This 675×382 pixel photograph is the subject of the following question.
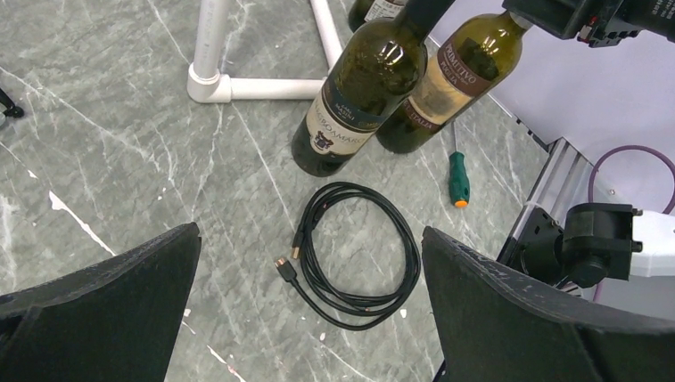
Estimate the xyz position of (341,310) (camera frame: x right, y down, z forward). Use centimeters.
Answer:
(0.4, 12.7, 41.0)

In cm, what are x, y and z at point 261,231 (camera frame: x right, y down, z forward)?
(-8.5, 4.6, 42.8)

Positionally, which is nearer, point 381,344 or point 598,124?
point 381,344

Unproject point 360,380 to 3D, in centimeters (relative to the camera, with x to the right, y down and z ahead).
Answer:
(2.4, 20.2, 41.0)

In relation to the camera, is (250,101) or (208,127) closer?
(208,127)

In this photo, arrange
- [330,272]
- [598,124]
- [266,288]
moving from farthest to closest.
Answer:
[598,124] > [330,272] > [266,288]

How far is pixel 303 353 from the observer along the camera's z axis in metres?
0.397

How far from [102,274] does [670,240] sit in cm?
52.4

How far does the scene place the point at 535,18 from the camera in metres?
0.342

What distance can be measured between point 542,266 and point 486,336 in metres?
0.493

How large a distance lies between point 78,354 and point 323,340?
0.360 m

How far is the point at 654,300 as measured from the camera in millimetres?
649

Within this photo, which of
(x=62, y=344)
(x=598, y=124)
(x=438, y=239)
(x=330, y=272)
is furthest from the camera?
(x=598, y=124)

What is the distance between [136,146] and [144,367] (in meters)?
0.359

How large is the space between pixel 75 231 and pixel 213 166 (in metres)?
0.150

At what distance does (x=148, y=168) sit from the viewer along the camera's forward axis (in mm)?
404

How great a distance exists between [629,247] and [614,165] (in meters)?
0.349

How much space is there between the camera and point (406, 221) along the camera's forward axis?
0.501m

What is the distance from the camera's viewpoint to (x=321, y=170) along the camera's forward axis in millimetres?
467

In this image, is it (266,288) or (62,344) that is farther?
(266,288)

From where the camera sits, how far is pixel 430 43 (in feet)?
2.252

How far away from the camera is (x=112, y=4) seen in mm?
460

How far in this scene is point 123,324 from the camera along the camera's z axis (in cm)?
9.2
